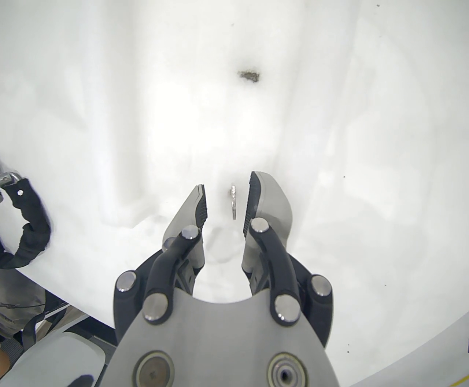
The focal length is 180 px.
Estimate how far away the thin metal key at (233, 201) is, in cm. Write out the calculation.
Actual span ≈ 3.4 cm
Edge pixels: (233, 184), (233, 220)
Span in pixels = 220 - 184 = 36 px
Distance = focal length × actual span / span in pixels = 180 × 3.4 / 36 = 17.0 cm
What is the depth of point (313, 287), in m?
0.067
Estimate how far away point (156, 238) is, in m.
0.213
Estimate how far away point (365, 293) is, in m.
0.186
